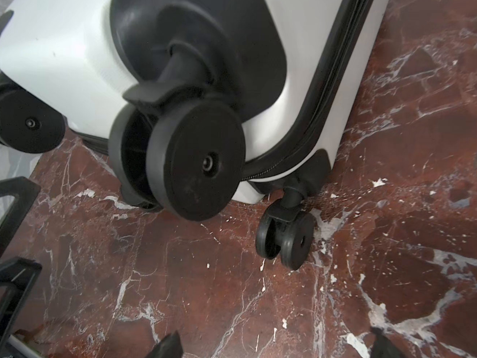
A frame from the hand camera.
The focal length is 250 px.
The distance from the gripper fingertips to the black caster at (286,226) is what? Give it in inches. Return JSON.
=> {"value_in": 5.7}
